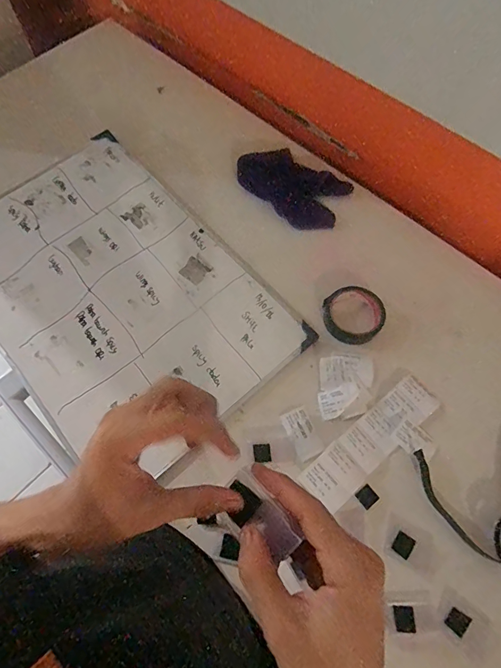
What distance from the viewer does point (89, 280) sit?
66.6 centimetres

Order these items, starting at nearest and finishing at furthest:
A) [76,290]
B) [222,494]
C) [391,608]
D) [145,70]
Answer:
1. [222,494]
2. [391,608]
3. [76,290]
4. [145,70]

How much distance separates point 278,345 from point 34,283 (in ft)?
1.371

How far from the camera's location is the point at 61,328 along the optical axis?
63.3cm

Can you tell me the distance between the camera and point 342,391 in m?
0.583

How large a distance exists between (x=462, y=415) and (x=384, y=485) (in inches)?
6.30

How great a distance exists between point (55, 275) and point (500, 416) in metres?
0.740

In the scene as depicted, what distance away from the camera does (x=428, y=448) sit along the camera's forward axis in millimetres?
566

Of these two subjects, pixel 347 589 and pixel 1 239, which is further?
pixel 1 239

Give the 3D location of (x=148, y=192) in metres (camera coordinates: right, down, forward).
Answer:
(-0.187, -0.257, 0.724)

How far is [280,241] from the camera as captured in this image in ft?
2.381

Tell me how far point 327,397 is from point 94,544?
39.8cm

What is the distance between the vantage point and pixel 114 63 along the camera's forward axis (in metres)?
0.859

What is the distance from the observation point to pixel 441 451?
564 millimetres

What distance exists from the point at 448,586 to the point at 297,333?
0.387 metres

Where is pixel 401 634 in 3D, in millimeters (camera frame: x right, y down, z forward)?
(182, 362, 478)

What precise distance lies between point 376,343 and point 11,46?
97.8 cm

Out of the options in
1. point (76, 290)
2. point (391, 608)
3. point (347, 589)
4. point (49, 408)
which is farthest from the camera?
point (76, 290)

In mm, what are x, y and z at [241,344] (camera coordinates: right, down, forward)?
(-14, 17, 623)

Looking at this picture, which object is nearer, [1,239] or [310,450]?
[310,450]

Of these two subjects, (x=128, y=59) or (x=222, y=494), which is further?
(x=128, y=59)

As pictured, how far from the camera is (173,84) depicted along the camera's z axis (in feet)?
2.804

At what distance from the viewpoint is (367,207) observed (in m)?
0.707
